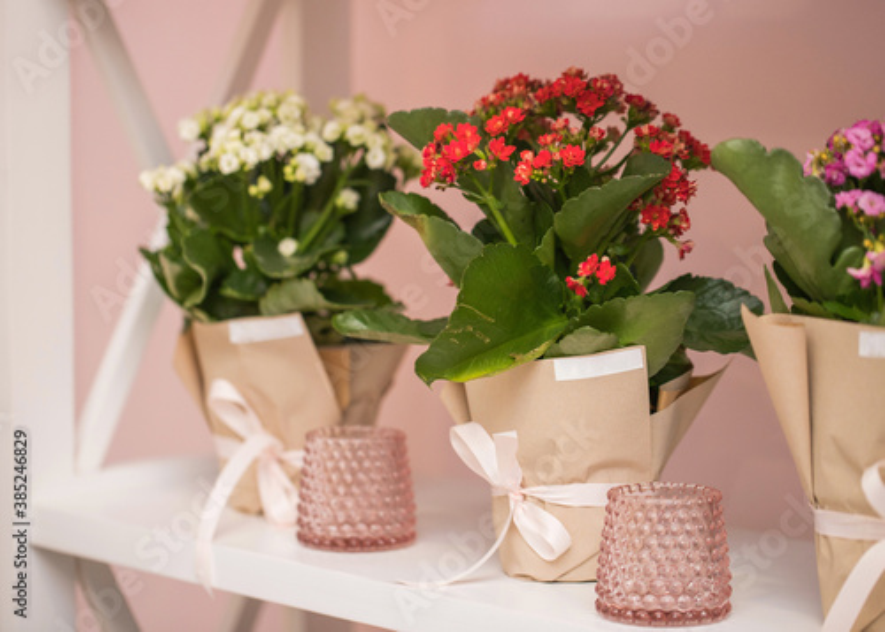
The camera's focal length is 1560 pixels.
**Question:** How long is the blank white tag at (x=599, y=365), measured along its longest visible side? Roughly is fine. Say it as you would aloud.
**Answer:** forty-six millimetres

**Question:** Would a 300 millimetres slot accommodate the potted plant at (x=565, y=289) widthwise? Yes or no?
**Answer:** yes

**Question:** How far is the potted plant at (x=565, y=289) from the kraft paper wrapping at (x=576, y=443)? Roughly is fine. Say it as you would aloud.
**Answer:** eighty-three millimetres

**Question:** Hey, how wide's the small pink glass cup at (x=664, y=556)? Roughly is fine. Say it as you would aloud.
**Answer:** seventy-one millimetres

